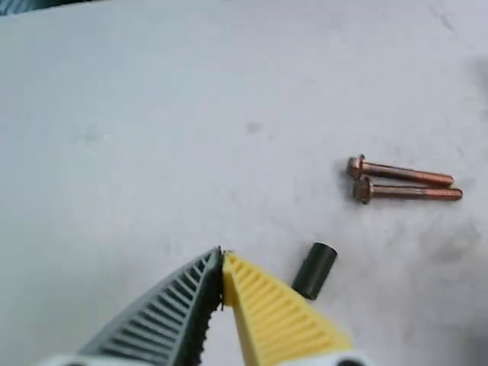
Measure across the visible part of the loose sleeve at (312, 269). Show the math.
Real size ~ 1.7 cm
Edge pixels: (302, 264), (326, 276)
Size in pixels = sqrt((326 - 302)**2 + (276 - 264)**2) = 27 px
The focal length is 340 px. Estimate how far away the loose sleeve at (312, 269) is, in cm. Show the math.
Distance = focal length * real size / size in pixels = 340 * 1.7 / 27 = 21.4 cm
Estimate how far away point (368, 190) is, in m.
0.243
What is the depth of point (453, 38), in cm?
32.3
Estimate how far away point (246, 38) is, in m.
0.355
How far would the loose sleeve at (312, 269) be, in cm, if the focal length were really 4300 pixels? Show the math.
Distance = focal length * real size / size in pixels = 4300 * 1.7 / 27 = 270.7 cm
